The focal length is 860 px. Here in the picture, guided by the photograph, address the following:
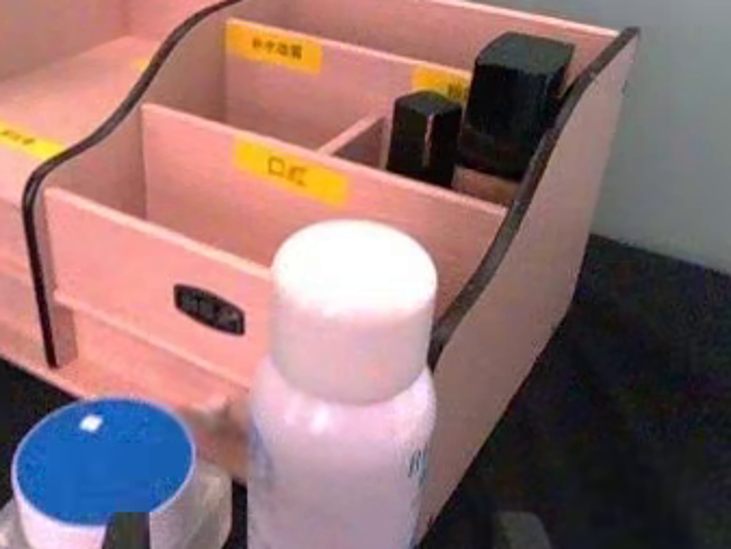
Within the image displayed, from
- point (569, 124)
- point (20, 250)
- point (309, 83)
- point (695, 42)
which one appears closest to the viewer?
point (569, 124)

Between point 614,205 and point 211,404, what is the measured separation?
10.92 inches

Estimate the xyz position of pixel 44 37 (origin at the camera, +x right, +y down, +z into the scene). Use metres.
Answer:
(-0.165, -0.122, 0.424)

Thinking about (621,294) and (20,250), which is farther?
(621,294)

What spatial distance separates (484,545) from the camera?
0.303 metres

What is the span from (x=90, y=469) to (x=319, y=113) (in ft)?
0.635

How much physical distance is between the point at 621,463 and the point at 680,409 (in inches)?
1.84

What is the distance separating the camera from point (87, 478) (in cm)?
24.0

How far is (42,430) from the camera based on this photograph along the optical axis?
25.4 cm

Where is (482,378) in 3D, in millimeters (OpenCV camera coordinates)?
(40, 36, 303)

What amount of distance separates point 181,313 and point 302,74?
5.06 inches

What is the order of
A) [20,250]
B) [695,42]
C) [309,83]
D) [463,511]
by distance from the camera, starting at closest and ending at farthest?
[463,511] < [20,250] < [309,83] < [695,42]

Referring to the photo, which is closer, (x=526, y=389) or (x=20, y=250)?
(x=20, y=250)

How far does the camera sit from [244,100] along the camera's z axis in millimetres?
392

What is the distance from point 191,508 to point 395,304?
0.385 ft

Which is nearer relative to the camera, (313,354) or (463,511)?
(313,354)

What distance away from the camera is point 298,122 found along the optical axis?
1.256 ft

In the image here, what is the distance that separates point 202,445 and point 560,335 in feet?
0.580

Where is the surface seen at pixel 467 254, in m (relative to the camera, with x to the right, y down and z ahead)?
(0.034, -0.007, 0.298)

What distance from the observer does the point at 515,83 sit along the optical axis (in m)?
0.284

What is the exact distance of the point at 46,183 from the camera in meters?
0.309

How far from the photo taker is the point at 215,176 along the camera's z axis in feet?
1.113

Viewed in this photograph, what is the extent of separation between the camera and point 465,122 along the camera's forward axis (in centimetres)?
29.9
